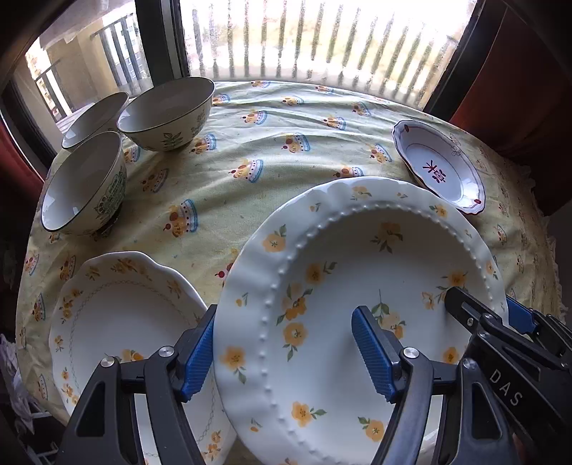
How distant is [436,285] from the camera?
137 millimetres

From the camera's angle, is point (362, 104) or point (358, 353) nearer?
point (358, 353)

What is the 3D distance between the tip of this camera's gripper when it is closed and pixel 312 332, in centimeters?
2.1

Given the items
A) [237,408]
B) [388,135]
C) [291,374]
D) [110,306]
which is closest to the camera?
[237,408]

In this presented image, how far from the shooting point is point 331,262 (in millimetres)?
131

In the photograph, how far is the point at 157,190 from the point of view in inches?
8.48

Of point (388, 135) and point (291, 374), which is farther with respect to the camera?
point (388, 135)

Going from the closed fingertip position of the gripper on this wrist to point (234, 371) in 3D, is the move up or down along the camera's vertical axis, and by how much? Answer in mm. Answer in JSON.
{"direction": "down", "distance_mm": 22}

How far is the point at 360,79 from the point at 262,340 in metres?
2.23

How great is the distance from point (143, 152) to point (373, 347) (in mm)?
334

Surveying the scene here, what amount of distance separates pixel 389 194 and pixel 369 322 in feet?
0.28

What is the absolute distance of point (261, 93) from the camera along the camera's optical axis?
0.979 feet

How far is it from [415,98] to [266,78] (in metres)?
1.48

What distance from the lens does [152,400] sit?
4.9 cm

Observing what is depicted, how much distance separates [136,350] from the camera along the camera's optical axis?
0.15m

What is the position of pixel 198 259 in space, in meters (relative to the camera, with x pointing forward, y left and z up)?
(0.190, 0.082, -0.009)

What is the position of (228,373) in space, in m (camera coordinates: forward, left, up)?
(0.089, 0.028, -0.058)

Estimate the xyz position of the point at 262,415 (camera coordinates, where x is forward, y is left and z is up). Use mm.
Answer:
(82, 12, -79)

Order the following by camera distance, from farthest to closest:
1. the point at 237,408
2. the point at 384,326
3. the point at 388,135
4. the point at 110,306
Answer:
1. the point at 388,135
2. the point at 110,306
3. the point at 384,326
4. the point at 237,408

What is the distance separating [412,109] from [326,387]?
1.632 ft

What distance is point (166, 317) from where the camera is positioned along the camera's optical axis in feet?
0.53

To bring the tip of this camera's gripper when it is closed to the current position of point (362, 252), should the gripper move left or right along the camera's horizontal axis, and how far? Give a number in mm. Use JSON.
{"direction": "right", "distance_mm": 49}

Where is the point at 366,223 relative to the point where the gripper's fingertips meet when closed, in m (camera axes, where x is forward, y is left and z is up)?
(0.002, -0.050, 0.052)

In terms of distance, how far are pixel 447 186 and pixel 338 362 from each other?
29.5 centimetres

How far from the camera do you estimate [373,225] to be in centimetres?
13.4

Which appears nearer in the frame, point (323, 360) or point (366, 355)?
point (366, 355)

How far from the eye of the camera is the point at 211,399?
137mm
